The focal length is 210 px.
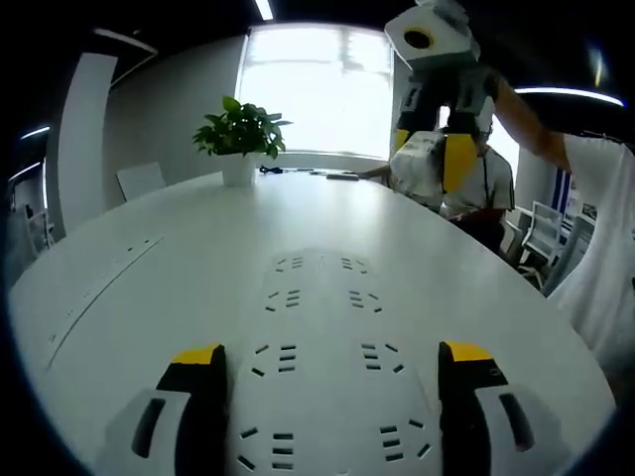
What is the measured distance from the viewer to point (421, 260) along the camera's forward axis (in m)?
0.25

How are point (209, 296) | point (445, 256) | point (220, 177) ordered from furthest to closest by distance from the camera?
point (220, 177), point (445, 256), point (209, 296)

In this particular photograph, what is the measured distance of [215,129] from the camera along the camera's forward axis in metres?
0.61

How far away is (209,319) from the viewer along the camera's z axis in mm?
137

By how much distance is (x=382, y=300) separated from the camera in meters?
0.14

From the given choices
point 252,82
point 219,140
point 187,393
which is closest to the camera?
point 187,393

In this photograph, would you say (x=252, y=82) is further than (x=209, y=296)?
Yes

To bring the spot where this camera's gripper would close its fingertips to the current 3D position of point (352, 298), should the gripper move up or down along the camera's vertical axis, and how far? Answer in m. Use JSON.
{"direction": "up", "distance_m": 0.020}

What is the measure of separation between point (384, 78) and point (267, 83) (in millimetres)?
1316

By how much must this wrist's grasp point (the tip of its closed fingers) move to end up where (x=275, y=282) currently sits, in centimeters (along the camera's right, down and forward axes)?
(-3.4, -2.8, 2.0)

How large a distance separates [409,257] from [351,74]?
7.982ft

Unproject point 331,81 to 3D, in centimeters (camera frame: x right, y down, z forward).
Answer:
(5.5, -183.1, 174.4)

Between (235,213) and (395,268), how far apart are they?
0.32m

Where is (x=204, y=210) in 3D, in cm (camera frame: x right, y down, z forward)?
(-27.1, -8.8, 40.5)

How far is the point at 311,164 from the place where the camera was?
6.979 feet

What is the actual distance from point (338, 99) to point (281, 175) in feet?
4.88

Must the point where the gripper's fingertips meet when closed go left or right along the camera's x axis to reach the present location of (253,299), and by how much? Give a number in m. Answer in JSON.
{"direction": "left", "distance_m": 0.058}

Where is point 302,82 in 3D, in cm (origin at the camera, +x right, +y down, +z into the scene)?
(-26.8, -181.3, 173.2)

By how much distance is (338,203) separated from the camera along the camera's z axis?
0.49 meters

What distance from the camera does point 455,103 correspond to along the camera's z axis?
11.8cm

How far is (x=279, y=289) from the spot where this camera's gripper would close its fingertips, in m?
0.04

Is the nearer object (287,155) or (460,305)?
(460,305)

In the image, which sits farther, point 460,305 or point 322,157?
point 322,157

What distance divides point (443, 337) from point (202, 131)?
929 millimetres

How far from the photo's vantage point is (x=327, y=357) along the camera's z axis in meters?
0.09

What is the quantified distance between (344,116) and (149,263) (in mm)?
2329

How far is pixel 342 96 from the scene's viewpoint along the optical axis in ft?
6.03
